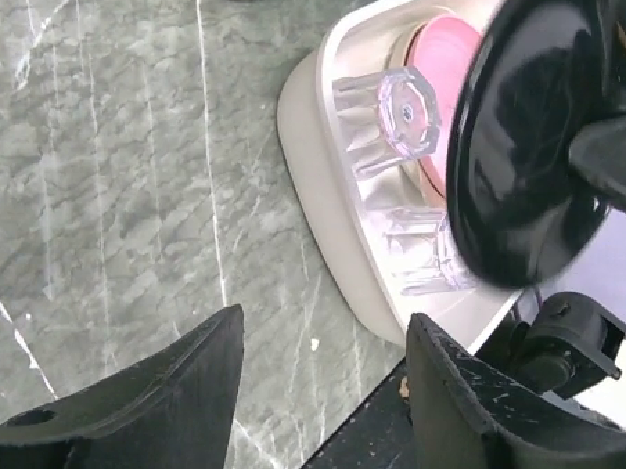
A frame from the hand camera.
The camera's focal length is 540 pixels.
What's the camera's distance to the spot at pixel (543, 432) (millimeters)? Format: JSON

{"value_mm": 67}

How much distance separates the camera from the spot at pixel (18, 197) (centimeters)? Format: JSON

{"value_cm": 28.4}

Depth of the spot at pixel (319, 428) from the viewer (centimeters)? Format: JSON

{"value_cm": 41.3}

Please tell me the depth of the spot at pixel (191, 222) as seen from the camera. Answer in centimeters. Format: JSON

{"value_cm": 35.2}

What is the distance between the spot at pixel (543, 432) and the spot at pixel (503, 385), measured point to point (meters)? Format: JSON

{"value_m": 0.023}

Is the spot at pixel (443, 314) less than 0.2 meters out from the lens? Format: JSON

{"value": false}

